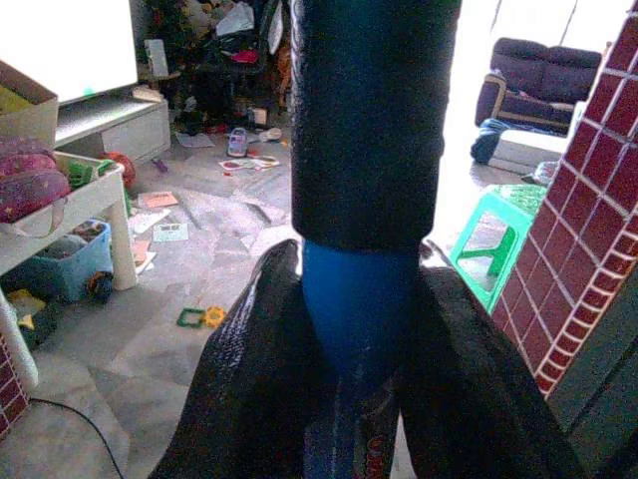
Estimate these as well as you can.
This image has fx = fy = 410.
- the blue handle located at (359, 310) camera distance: 65 millimetres.
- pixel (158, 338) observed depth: 1127 millimetres.
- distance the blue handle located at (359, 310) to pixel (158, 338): 1188 millimetres.
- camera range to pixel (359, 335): 67 millimetres.
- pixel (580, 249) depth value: 393 millimetres.
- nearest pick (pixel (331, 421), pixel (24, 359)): Pixel (331, 421).
